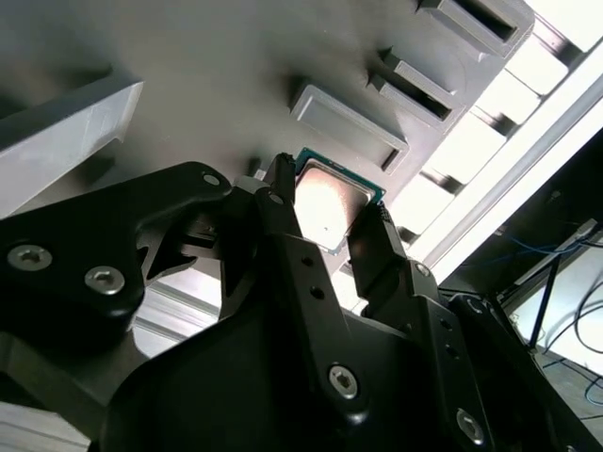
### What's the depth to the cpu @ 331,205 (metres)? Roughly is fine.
Relative to the camera, the cpu @ 331,205 sits at a depth of 0.15 metres.

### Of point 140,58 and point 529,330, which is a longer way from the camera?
Given point 140,58 and point 529,330, the farther one from the lens is point 529,330.

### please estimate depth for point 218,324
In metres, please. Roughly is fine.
Point 218,324 is at a depth of 0.07 metres.

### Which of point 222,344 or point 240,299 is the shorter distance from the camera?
Comparing point 222,344 and point 240,299, the smaller distance from the camera belongs to point 222,344.

